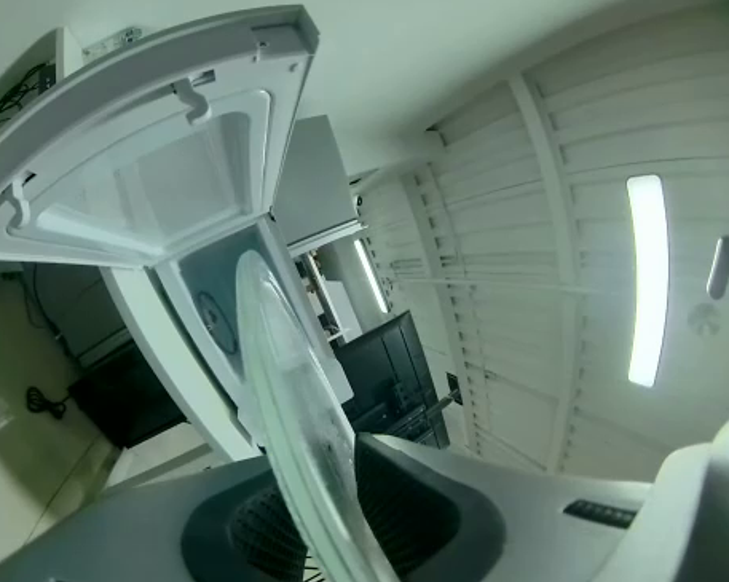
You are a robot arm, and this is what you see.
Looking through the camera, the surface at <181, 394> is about 28 centimetres away.
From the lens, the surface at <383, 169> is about 202 centimetres away.
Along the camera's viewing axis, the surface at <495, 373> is 272 centimetres out.
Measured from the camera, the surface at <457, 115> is 186 centimetres away.
